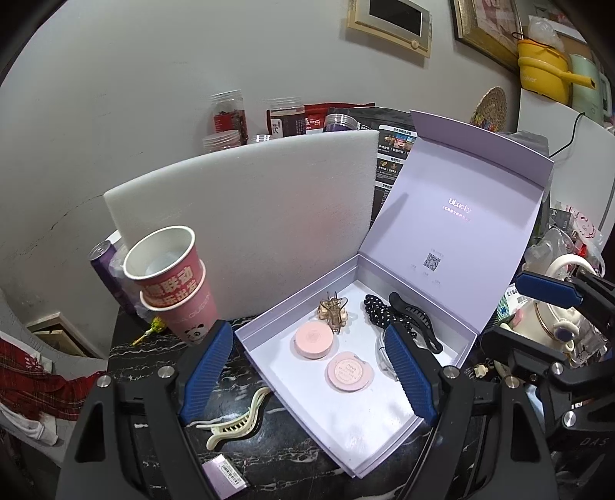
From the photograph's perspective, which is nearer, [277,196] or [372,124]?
[277,196]

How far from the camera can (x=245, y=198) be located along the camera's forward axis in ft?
0.825

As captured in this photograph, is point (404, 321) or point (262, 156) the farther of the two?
point (404, 321)

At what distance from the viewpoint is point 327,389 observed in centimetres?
26.1

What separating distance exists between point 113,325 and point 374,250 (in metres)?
0.803

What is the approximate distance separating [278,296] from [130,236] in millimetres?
230

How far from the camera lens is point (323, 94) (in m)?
0.398

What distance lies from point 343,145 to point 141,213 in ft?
0.816

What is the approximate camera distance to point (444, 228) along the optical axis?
0.281 meters

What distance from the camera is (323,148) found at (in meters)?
0.244

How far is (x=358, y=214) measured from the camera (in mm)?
323

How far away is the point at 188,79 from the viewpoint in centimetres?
29.9

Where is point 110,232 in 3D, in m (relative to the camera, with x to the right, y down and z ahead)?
(-0.461, -0.066, 0.410)

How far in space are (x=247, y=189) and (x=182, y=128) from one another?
0.271m

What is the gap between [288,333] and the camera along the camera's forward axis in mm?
327

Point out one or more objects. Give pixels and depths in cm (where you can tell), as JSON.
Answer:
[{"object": "lilac box", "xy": [309, 290], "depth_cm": 33.0}, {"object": "white foam board", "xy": [250, 215], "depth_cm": 26.6}, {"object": "small lilac card", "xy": [225, 475]}, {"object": "black hair clip", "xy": [418, 323], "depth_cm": 28.4}, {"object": "cream hair clip", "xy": [238, 421], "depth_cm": 21.9}, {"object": "black beaded hair tie", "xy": [379, 312]}]

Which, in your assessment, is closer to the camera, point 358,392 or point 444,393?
point 444,393

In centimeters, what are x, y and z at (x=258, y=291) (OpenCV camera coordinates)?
(-6.9, 4.5, 33.6)
